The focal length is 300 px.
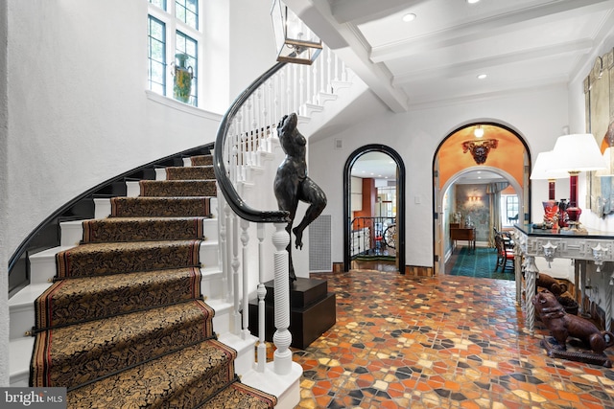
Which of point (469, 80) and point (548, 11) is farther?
point (469, 80)

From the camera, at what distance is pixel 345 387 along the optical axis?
1.94 m

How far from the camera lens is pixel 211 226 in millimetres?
2502

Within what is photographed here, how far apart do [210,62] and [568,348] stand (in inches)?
228

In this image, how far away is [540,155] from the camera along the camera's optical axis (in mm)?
3145

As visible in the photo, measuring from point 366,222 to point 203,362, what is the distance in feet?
38.7

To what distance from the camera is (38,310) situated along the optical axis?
1496 millimetres

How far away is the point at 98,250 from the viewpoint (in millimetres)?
1975

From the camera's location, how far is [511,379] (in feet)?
6.56

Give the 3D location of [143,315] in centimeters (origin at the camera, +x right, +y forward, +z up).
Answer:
(-95, 171, -64)

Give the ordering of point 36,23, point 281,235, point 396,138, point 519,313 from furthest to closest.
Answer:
point 396,138 > point 519,313 > point 36,23 > point 281,235

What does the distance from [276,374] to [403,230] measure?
3.92 m

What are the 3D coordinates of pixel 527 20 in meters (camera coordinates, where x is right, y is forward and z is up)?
(1.90, 2.55, 1.59)

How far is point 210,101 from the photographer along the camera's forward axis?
4945 millimetres

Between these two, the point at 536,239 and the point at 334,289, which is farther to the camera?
the point at 334,289

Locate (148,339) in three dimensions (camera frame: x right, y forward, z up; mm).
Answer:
(-828, 1547, -706)

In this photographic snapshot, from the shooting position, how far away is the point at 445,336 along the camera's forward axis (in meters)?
2.66

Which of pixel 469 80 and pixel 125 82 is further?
pixel 469 80

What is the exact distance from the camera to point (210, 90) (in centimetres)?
496

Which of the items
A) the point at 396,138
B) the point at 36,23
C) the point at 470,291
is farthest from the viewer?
the point at 396,138

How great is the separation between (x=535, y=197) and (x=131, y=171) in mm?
5470

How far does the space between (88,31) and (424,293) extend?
482 cm

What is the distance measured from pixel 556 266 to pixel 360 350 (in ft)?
11.6
